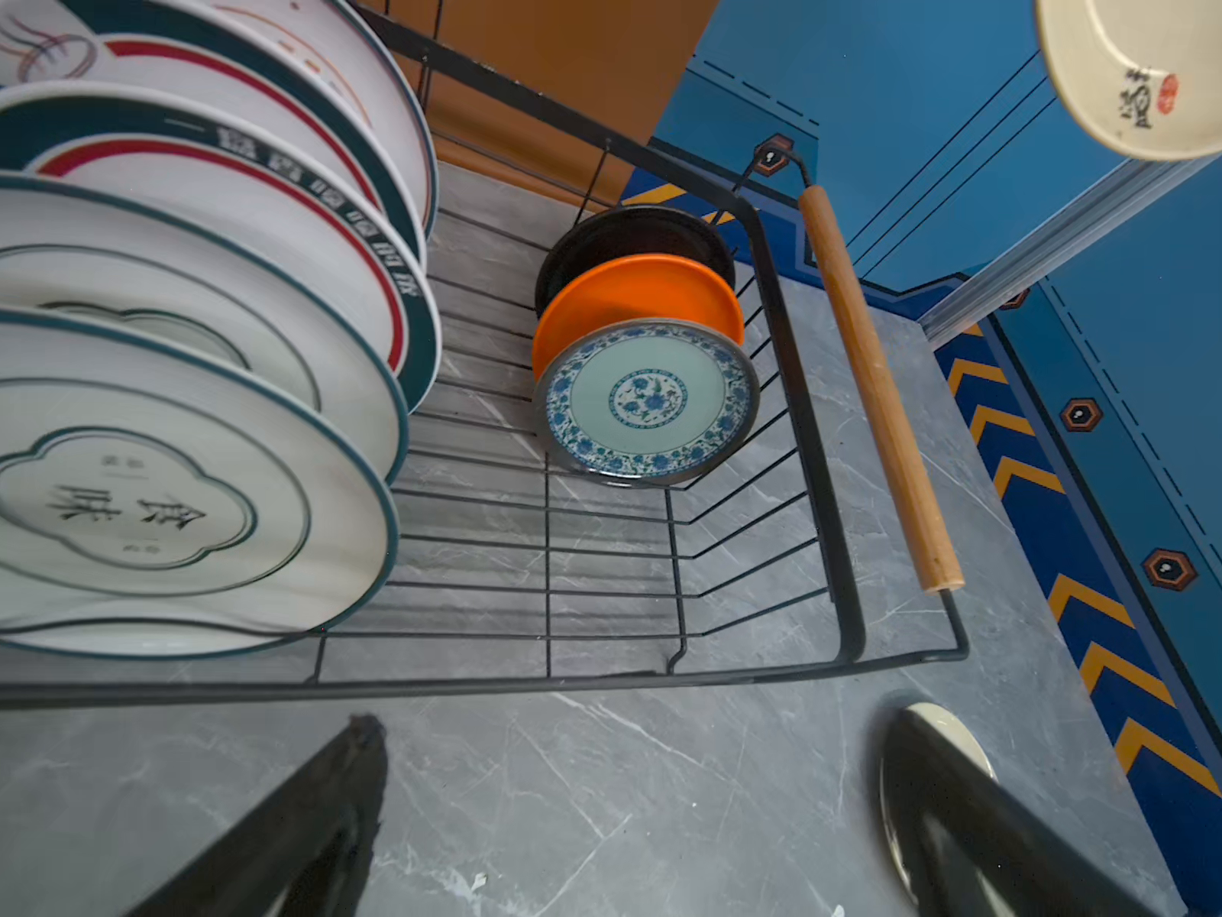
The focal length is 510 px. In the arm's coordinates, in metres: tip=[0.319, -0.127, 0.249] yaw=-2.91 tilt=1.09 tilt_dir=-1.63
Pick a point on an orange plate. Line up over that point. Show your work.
Orange plate: pixel (643, 284)
Going straight down, the gripper lands at: (418, 777)
Error right in the picture ≈ 0.064 m
Error up in the picture ≈ 0.248 m
Picture right, in the arm's axes = (cos(yaw), sin(yaw)) = (cos(-2.91), sin(-2.91)) = (-0.973, -0.230)
Picture up, in the arm's axes = (-sin(yaw), cos(yaw)) = (0.230, -0.973)
Move = error right × picture right + error up × picture up = 0.064 × (-0.973, -0.230) + 0.248 × (0.230, -0.973) = (-0.005, -0.256) m
Target = tip + move = (0.319, -0.127) + (-0.005, -0.256) = (0.314, -0.383) m
Length of the move = √((-0.005)² + (-0.256)²) = 0.256 m
Lined up to begin with (within 0.02 m)? 0.256 ≥ 0.02, so no
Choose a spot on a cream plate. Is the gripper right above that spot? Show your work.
Cream plate: pixel (1178, 78)
Going straight down, the gripper lands at: (418, 777)
Error right in the picture ≈ 0.161 m
Error up in the picture ≈ 0.190 m
Picture right, in the arm's axes = (cos(yaw), sin(yaw)) = (cos(-2.91), sin(-2.91)) = (-0.973, -0.230)
Picture up, in the arm's axes = (-sin(yaw), cos(yaw)) = (0.230, -0.973)
Move = error right × picture right + error up × picture up = 0.161 × (-0.973, -0.230) + 0.190 × (0.230, -0.973) = (-0.113, -0.222) m
Target = tip + move = (0.319, -0.127) + (-0.113, -0.222) = (0.206, -0.349) m
Length of the move = √((-0.113)² + (-0.222)²) = 0.249 m
Lined up (within 0.02 m)? 0.249 ≥ 0.02, so no
